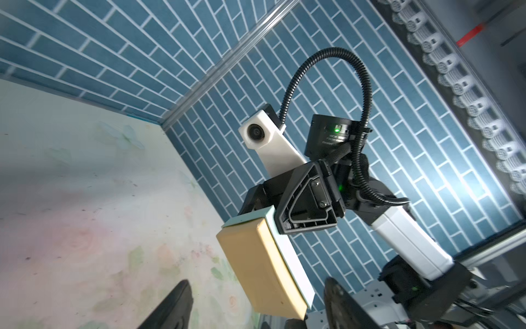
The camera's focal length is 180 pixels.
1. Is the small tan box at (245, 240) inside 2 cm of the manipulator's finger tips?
No
